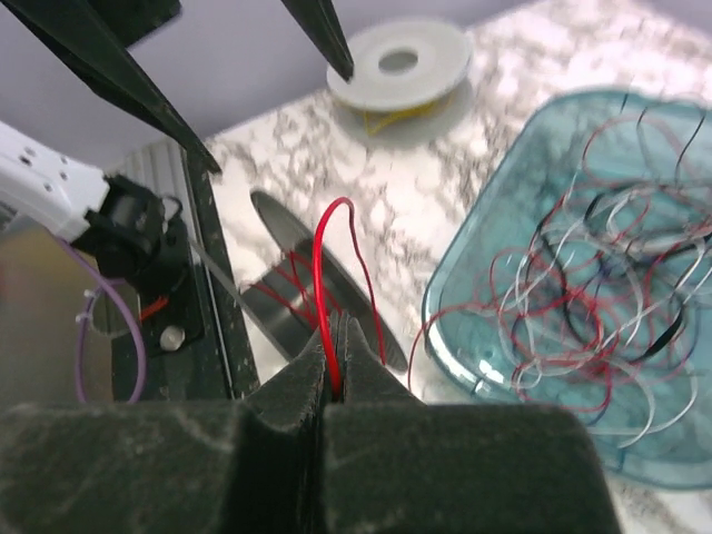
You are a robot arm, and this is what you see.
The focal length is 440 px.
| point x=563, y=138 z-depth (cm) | 49.4 |
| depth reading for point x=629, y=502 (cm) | 33.4 |
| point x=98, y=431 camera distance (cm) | 3.3 |
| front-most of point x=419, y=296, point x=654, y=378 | point x=654, y=378 |
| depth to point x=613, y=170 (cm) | 49.6 |
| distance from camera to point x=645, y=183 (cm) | 47.6 |
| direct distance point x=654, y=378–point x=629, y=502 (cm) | 10.7 |
